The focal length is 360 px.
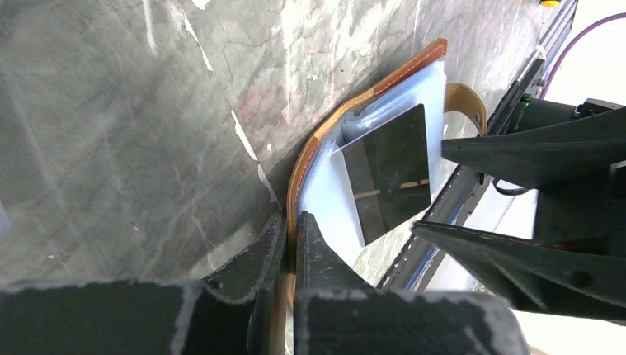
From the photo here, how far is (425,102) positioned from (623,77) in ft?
2.123

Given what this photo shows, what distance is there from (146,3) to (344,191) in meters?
0.122

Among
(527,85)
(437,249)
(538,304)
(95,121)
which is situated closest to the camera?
(95,121)

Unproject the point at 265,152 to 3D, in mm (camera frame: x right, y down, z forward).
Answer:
(-19, -10, 147)

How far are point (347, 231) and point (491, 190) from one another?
1.378ft

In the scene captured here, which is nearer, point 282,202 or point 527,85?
point 282,202

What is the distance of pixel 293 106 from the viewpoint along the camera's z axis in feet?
0.493

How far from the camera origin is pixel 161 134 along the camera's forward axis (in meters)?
0.109

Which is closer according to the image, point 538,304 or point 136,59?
point 136,59

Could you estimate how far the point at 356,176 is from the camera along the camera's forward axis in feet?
0.603

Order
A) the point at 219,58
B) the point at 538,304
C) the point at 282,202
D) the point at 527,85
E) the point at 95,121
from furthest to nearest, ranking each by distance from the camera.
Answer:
1. the point at 527,85
2. the point at 538,304
3. the point at 282,202
4. the point at 219,58
5. the point at 95,121

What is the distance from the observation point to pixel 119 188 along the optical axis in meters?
0.105

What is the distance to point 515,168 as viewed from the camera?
215 mm

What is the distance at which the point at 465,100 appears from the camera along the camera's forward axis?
271mm

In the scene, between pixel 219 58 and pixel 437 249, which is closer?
pixel 219 58

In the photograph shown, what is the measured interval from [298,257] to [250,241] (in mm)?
68

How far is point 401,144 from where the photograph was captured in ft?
0.613

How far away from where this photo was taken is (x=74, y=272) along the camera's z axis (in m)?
0.102

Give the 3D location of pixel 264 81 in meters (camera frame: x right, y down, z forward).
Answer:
(-0.018, -0.036, 0.134)

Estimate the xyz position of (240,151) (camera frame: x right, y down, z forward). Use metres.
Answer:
(-0.028, -0.010, 0.136)

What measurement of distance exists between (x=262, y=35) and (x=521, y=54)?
0.407 metres

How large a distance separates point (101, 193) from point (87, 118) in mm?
22

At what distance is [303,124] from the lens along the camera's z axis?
0.159 meters
